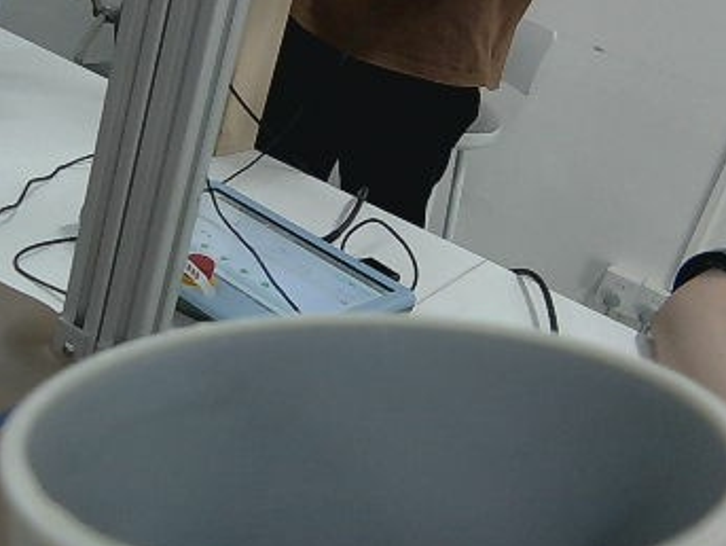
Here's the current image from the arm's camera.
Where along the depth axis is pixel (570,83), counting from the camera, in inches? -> 92.8 in
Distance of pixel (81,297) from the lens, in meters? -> 0.582 m
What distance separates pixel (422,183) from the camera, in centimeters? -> 168.2 cm
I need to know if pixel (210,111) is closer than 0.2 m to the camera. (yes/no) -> no
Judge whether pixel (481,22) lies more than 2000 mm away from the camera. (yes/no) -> no
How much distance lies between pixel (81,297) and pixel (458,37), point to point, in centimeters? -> 108.4 cm
